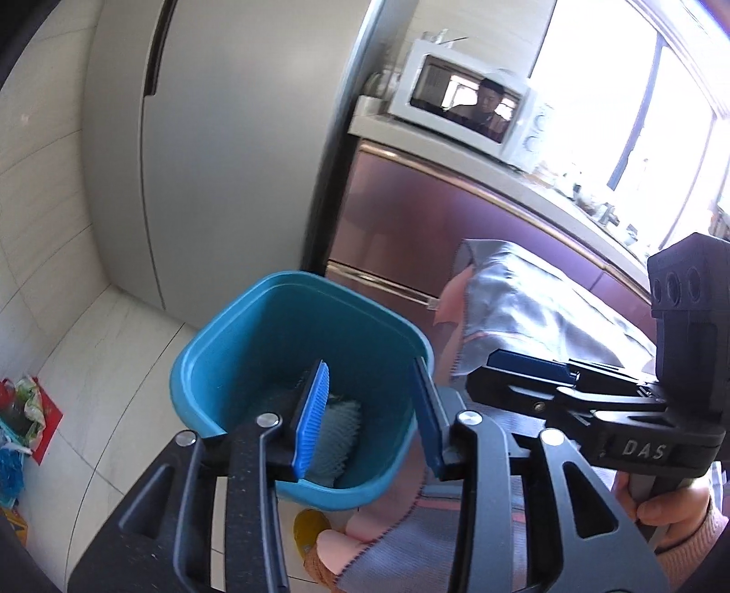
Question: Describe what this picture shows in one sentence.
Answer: A black hand-held gripper is pointed at a teal tub in a bright kitchen, with a tall grey fridge, a microwave on the counter and a window behind it.

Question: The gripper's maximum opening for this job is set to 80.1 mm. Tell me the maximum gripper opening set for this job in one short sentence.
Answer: The maximum gripper opening is 80.1 mm.

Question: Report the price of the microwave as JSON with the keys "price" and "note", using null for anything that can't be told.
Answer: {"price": null, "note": "The price of the microwave can't be told from the photo."}

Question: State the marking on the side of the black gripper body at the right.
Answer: The pale letters "DAS"

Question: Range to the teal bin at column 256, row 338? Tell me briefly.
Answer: About 29.1 centimetres from the camera.

